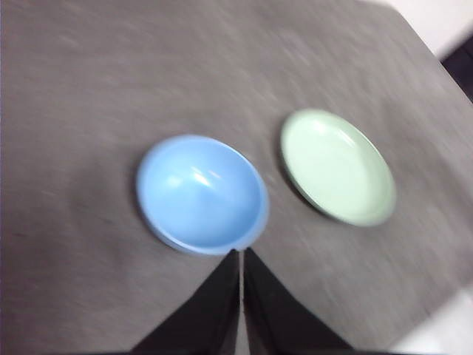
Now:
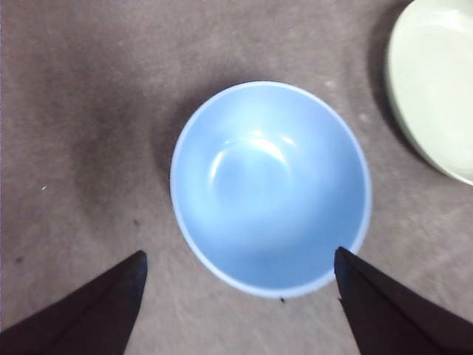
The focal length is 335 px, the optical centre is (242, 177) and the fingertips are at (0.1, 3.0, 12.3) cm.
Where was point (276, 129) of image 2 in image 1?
[209, 168]
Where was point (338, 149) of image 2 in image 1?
[247, 184]
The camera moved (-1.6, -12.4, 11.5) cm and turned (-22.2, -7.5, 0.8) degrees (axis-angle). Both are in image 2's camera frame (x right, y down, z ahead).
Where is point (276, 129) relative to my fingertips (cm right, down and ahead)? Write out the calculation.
Match in image 1: (209, 168)
Lens distortion: small
With the camera's turn undone = (209, 168) rotated by (22.2, 7.5, -0.8) degrees = (251, 30)
Parallax in y = 30 - 129 = -99 px
Pixels from centre = 30 - 177 = -147 px
Depth = (focal length * move down - pixels from centre * move ahead) / parallax = (335 * (-12.4) - (-147) * 11.5) / (-99) = (-4154 - (-1690.5)) / (-99) = -2463.5 / (-99) = 24.9 cm
Right of the camera = (x - centre x) * depth / focal length = (276 - 242) * 24.9 / 335 = 2.5 cm
Down from the camera = (y - centre y) * depth / focal length = (129 - 177) * 24.9 / 335 = -3.6 cm
From the fingertips = (right, down, depth) - fingertips = (2.5, -3.6, 24.9) - (0.1, 3.0, 12.3) = (2.4, -6.6, 12.6) cm
Would the fingertips close on that exact spot? no
